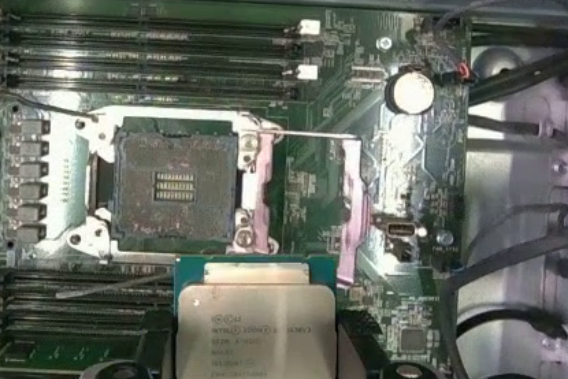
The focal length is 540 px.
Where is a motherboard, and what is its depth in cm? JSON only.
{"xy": [62, 103], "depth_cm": 26.5}
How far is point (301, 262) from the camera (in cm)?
15.1
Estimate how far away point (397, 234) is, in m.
0.257
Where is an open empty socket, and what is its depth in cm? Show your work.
Pixel: (175, 185)
Edges: (89, 181), (265, 185)
Apparent span = sqrt((265 - 89)^2 + (185 - 181)^2) = 176 px
Actual span ≈ 8.5 cm
Depth = focal length * actual span / apparent span = 540 * 8.5 / 176 = 26.1 cm
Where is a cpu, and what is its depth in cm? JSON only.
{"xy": [255, 355], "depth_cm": 14.2}
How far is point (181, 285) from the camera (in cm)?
14.5
